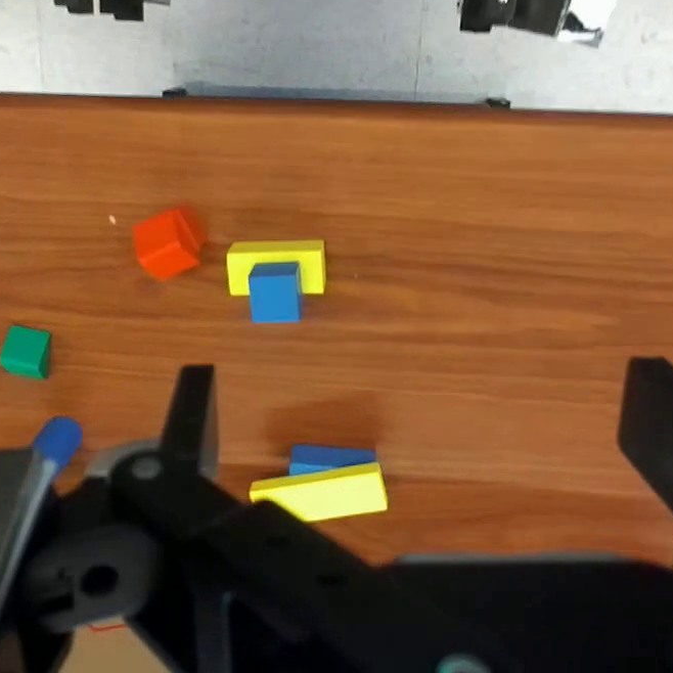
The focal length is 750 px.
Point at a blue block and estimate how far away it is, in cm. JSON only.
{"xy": [275, 277], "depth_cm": 44.3}
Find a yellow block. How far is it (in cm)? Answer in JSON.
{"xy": [339, 492], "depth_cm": 50.1}
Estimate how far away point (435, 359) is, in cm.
50.6
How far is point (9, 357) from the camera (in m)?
0.526
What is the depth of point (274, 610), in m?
0.082
